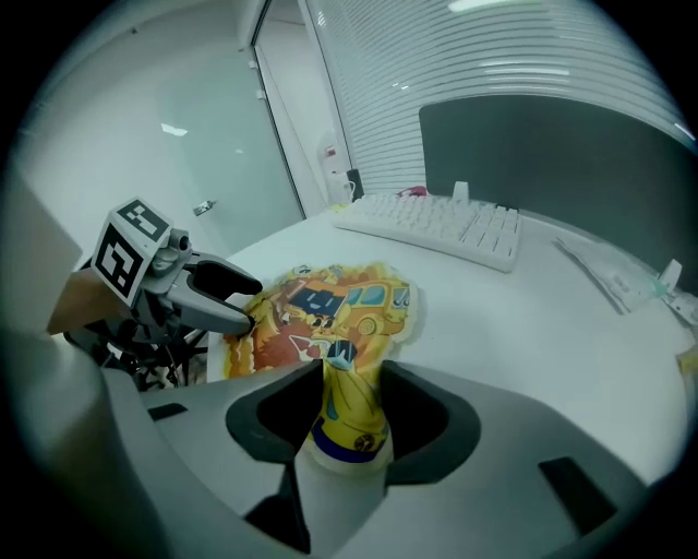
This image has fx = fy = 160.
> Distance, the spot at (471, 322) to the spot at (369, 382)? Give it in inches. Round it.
Around 4 in.
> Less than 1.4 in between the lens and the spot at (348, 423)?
No.
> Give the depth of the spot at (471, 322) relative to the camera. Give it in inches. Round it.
Around 5 in.
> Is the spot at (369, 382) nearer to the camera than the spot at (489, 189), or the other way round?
The spot at (369, 382).
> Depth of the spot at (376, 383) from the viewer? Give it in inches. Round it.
Around 4 in.
